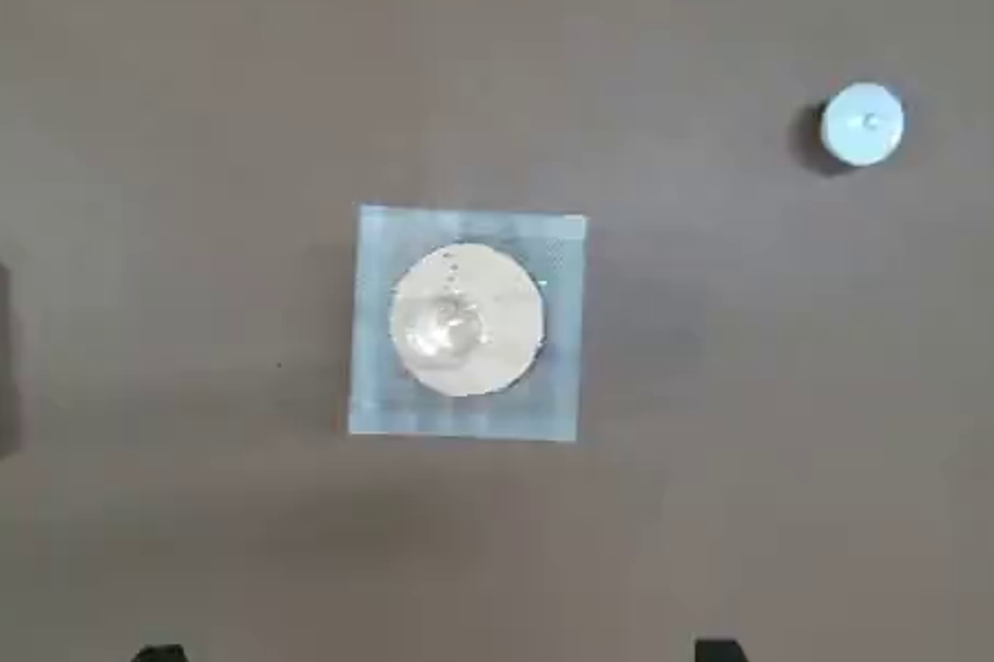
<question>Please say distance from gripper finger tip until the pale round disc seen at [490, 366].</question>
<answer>About 31.3 centimetres</answer>
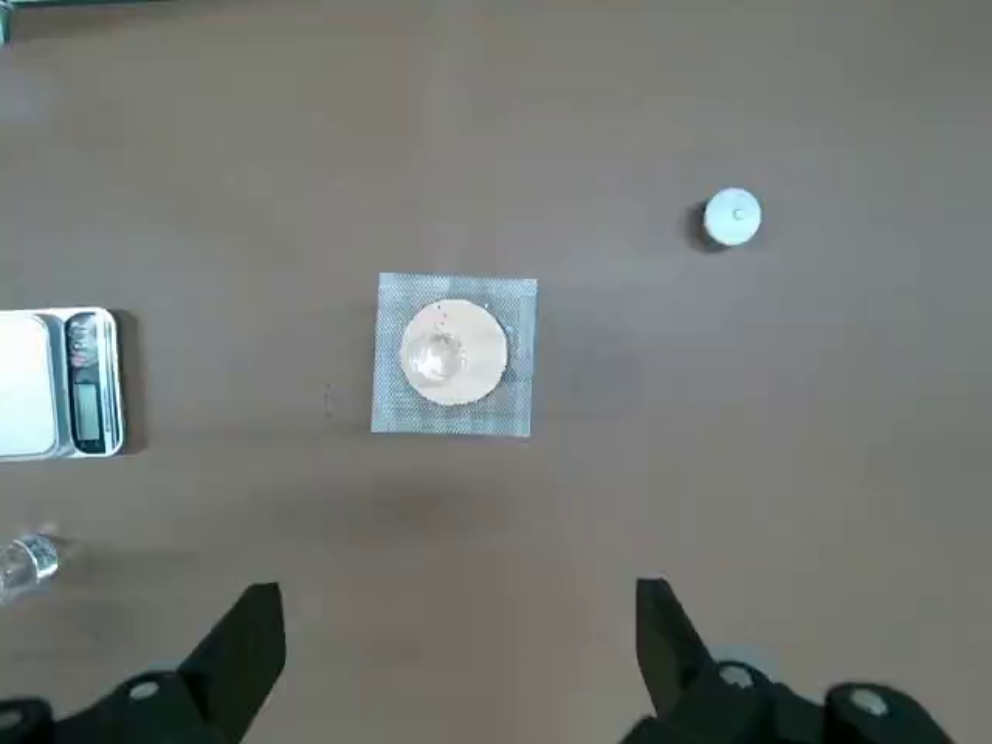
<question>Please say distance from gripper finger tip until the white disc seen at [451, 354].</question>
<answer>About 31.9 centimetres</answer>
